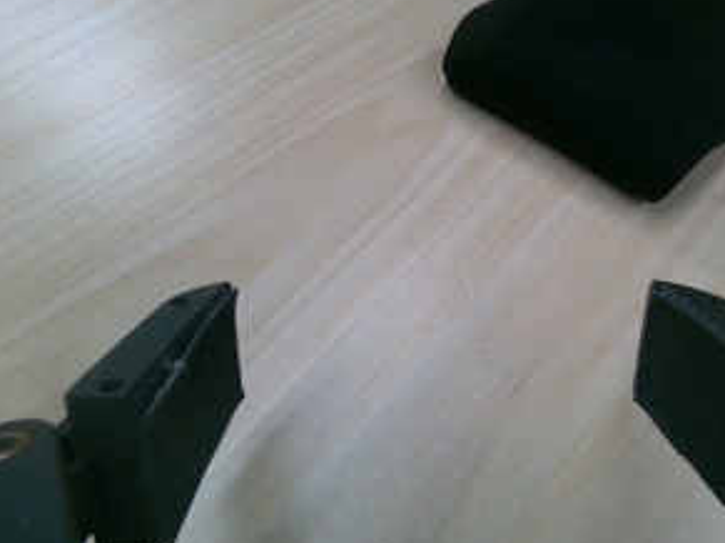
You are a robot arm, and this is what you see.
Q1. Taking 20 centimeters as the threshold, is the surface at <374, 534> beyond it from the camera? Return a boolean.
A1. False

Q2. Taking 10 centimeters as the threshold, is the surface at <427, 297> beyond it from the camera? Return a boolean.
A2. True

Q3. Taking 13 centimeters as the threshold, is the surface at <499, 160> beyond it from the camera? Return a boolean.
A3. True

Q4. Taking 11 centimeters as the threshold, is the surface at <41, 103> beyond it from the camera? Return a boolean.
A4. True

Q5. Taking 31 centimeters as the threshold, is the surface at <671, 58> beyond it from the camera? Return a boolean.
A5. False

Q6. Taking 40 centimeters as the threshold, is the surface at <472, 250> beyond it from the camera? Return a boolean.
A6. False

